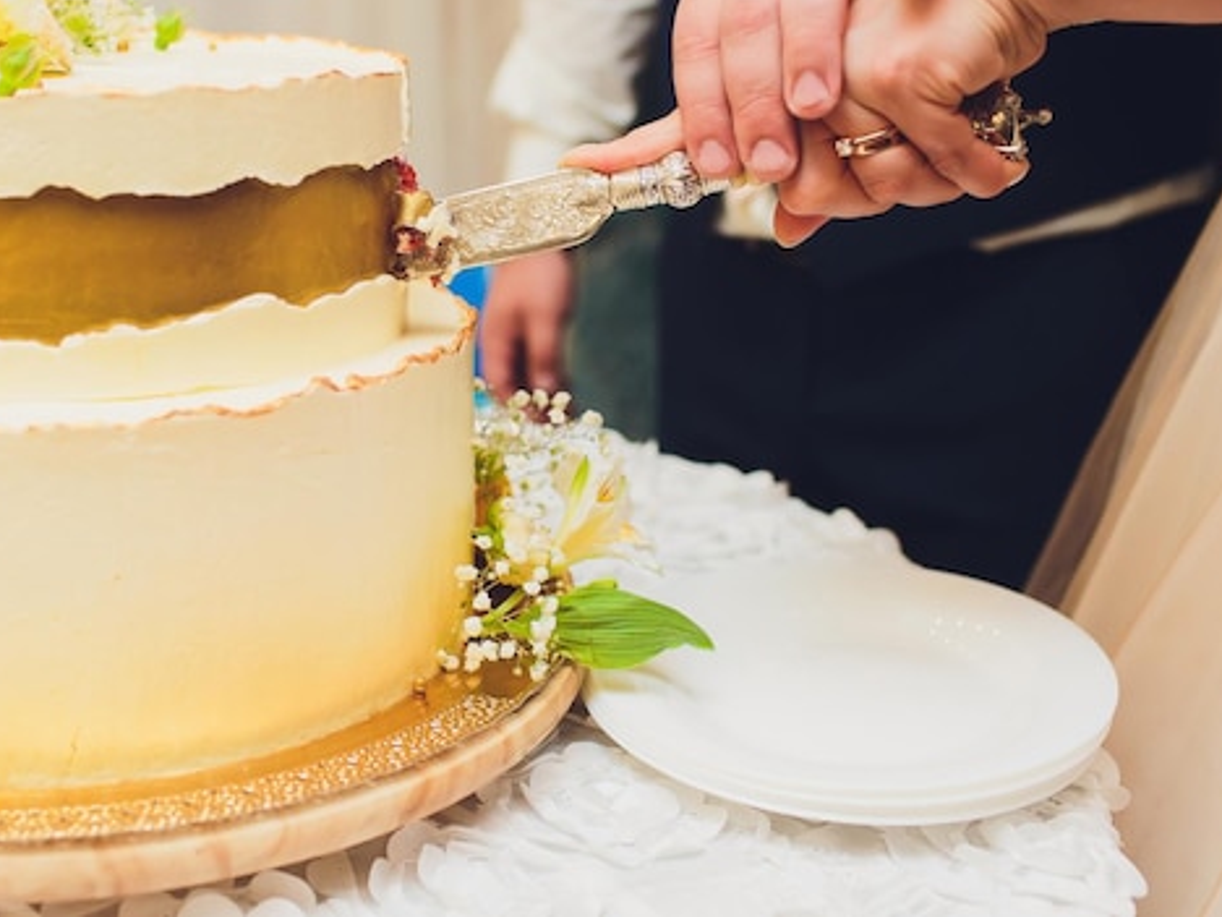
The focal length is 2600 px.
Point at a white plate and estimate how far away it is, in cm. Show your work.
Location: (862, 693)
Endpoints: (591, 683), (1113, 704)
Size in the image = sqrt((1113 - 591)^2 + (704 - 683)^2) = 522 px
True size: about 18.8 cm
Distance = focal length * true size / size in the image = 2600 * 18.8 / 522 = 93.6 cm
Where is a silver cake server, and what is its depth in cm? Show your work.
Location: (617, 192)
Endpoints: (398, 244), (1045, 113)
Size in the image = sqrt((1045 - 398)^2 + (244 - 113)^2) = 660 px
True size: about 24.0 cm
Distance = focal length * true size / size in the image = 2600 * 24.0 / 660 = 94.5 cm
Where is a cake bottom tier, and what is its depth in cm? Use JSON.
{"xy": [74, 563], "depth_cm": 83.1}
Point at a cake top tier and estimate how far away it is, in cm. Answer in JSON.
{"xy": [16, 61], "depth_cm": 83.8}
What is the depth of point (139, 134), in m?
0.837
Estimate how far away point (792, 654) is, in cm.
97.9
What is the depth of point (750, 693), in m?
0.946
